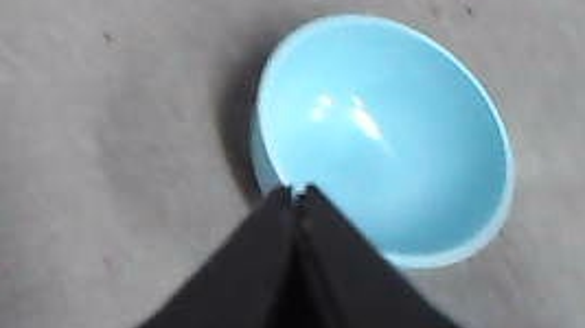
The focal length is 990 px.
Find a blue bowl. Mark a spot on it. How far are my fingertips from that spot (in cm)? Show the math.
Where the fingertips would meet: at (301, 257), depth ≈ 12.3 cm
Blue bowl: at (373, 116), depth ≈ 48.0 cm
Forward = object depth - fingertip depth = 48.0 - 12.3 = 35.7 cm
Right of the fingertips ≈ 3.7 cm
Down from the fingertips ≈ 1.8 cm
Total distance = √(forward² + right² + down²) = √(35.7² + 3.7² + 1.8²) = 35.9 cm
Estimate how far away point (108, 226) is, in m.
0.418
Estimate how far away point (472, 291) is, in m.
0.467
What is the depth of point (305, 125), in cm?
46.8
